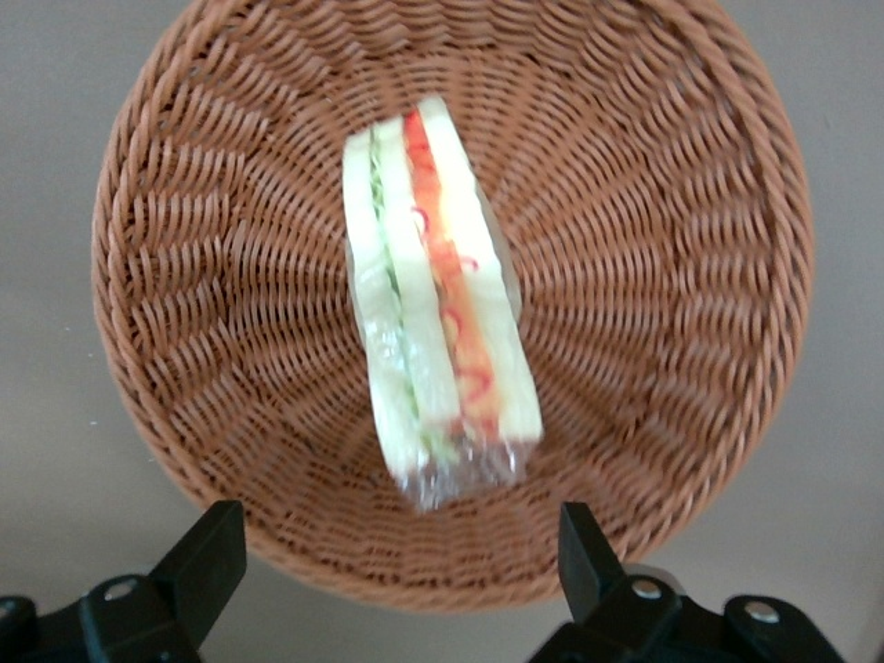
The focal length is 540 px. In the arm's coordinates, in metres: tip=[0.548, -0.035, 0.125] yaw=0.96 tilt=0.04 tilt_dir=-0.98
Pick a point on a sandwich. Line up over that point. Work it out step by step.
Sandwich: pixel (435, 346)
Spot straight below the gripper: (424, 390)
Error right in the image ≈ 0.010 m
Error up in the image ≈ 0.051 m
Image right, in the arm's axes = (cos(yaw), sin(yaw)) = (cos(0.96), sin(0.96)) = (0.574, 0.819)
Image up, in the arm's axes = (-sin(yaw), cos(yaw)) = (-0.819, 0.574)
Move = error right · image right + error up · image up = 0.010 · (0.574, 0.819) + 0.051 · (-0.819, 0.574) = (-0.036, 0.037) m
New position = tip + move = (0.548, -0.035) + (-0.036, 0.037) = (0.512, 0.002) m
Length of the move = √((-0.036)² + 0.037²) = 0.052 m
Lined up before moving (within 0.02 m)? 0.052 ≥ 0.02, so no
